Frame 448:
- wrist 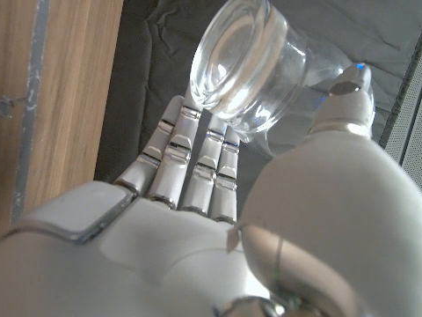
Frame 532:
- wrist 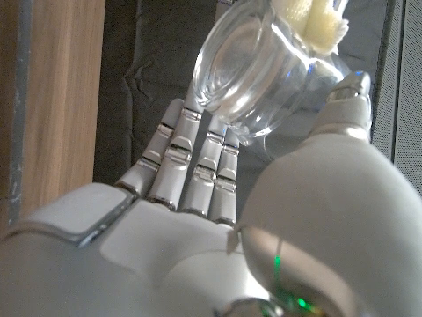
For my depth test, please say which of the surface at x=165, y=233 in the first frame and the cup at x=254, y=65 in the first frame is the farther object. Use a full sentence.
Of the surface at x=165, y=233 in the first frame and the cup at x=254, y=65 in the first frame, the camera is farther from the cup at x=254, y=65 in the first frame.
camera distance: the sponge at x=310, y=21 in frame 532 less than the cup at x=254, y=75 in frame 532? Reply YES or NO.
NO
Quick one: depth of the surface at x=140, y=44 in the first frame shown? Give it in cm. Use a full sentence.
The surface at x=140, y=44 in the first frame shown appears at a camera distance of 41.9 centimeters.
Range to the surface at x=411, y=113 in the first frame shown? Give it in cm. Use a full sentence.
Looking through the camera, the surface at x=411, y=113 in the first frame shown is about 97.9 centimeters away.
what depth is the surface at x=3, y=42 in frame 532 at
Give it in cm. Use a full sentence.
The estimated depth of the surface at x=3, y=42 in frame 532 from the camera is 16.0 centimeters.
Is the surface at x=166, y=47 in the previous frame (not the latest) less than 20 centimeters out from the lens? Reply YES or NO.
NO
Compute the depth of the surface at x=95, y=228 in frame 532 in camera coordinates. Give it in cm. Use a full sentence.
Measured from the camera, the surface at x=95, y=228 in frame 532 is 6.0 centimeters away.
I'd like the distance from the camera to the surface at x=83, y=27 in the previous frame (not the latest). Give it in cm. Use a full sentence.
The picture puts the surface at x=83, y=27 in the previous frame (not the latest) at a depth of 25.1 centimeters.
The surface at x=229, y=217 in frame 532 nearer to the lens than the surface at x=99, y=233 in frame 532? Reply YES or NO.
NO
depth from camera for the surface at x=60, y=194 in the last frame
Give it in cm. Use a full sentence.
Along the camera's viewing axis, the surface at x=60, y=194 in the last frame is 27.9 centimeters out.
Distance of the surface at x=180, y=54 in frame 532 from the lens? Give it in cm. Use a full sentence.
The surface at x=180, y=54 in frame 532 sits 47.8 centimeters from the camera.
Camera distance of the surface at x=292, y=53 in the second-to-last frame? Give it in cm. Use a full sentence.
The camera sees the surface at x=292, y=53 in the second-to-last frame at a depth of 10.3 centimeters.
